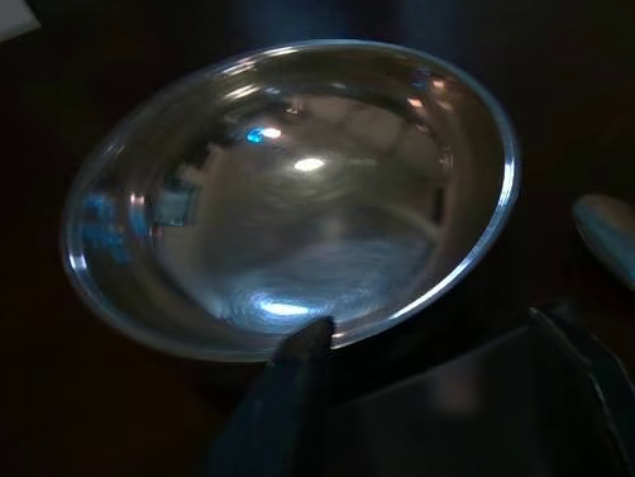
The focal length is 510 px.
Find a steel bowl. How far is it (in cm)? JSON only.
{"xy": [297, 184], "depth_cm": 22.8}
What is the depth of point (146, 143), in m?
0.213
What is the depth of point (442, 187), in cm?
20.6
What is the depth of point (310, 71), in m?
0.228
